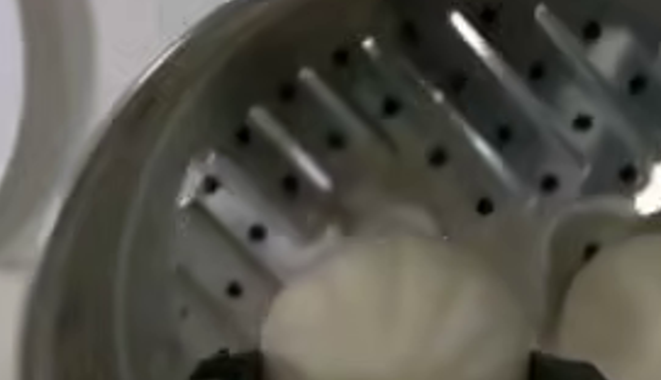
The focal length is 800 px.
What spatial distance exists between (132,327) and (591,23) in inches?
8.04

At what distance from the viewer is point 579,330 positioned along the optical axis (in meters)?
0.274

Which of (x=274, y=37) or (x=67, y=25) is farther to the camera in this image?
(x=67, y=25)

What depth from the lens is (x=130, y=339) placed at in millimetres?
313

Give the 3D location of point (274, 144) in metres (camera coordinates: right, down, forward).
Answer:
(-0.020, -0.016, 0.292)

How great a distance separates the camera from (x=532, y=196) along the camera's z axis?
28.9cm

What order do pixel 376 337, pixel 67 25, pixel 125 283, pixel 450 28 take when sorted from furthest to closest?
pixel 67 25 → pixel 125 283 → pixel 450 28 → pixel 376 337

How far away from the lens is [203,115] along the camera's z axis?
0.288 meters

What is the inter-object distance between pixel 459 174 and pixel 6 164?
257 millimetres

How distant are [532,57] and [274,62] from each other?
0.091m

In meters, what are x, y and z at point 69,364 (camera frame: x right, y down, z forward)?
(-0.087, 0.058, 0.269)

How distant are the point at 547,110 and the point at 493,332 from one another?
0.093 metres

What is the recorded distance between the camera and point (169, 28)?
0.430 m

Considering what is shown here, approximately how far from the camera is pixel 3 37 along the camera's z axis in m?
0.414

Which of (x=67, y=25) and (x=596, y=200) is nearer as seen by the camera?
(x=596, y=200)

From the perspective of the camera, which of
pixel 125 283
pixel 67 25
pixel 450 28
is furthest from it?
pixel 67 25

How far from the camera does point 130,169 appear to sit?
0.279m

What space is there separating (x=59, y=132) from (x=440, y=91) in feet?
0.832

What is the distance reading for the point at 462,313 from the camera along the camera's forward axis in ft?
0.737

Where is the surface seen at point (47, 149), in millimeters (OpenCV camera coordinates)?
(-159, -23, 453)

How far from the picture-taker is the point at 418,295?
224 millimetres

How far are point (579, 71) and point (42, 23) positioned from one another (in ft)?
0.966

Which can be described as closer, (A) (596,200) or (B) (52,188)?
(A) (596,200)
